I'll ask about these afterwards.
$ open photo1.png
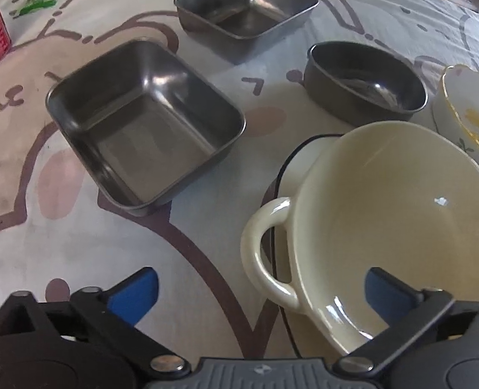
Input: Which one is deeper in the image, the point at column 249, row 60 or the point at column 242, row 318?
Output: point at column 249, row 60
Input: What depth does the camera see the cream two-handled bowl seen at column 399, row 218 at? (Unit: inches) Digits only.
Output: 8.7
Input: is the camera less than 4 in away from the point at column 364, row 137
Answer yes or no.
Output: no
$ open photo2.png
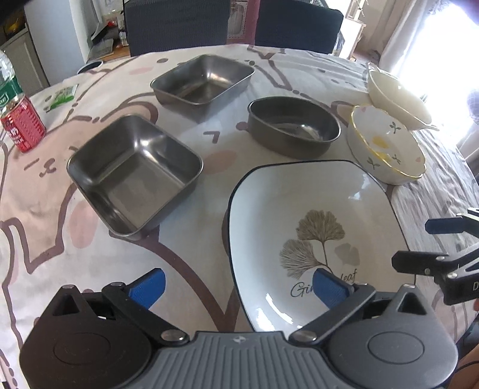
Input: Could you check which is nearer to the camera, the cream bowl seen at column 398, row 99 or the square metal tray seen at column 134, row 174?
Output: square metal tray
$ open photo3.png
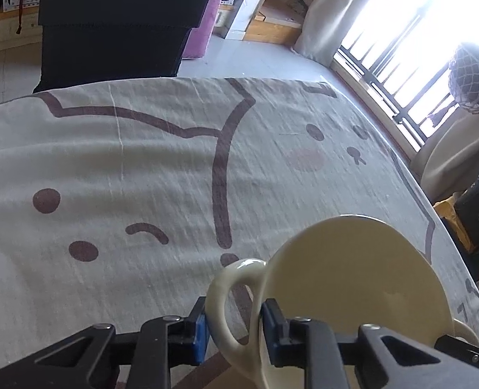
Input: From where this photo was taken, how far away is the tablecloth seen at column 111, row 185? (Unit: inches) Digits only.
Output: 8.6
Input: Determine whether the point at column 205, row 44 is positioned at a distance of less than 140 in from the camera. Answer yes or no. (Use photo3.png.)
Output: yes
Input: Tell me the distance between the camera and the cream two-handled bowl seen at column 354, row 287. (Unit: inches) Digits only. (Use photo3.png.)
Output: 7.6
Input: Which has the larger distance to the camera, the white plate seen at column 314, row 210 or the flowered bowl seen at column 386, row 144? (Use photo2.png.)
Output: flowered bowl
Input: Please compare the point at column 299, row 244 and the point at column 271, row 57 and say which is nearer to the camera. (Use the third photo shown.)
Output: point at column 299, row 244
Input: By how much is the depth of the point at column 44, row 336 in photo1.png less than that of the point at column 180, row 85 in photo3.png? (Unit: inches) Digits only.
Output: 9.6
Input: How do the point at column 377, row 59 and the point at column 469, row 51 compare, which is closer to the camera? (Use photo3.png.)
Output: point at column 469, row 51
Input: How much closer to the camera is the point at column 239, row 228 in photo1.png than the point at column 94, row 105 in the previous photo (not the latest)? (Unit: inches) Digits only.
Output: 2.8
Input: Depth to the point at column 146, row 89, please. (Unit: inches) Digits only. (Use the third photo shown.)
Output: 11.4
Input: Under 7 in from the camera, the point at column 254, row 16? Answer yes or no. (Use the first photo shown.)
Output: no
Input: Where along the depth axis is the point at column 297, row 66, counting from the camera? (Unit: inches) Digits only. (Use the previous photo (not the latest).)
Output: 16.1
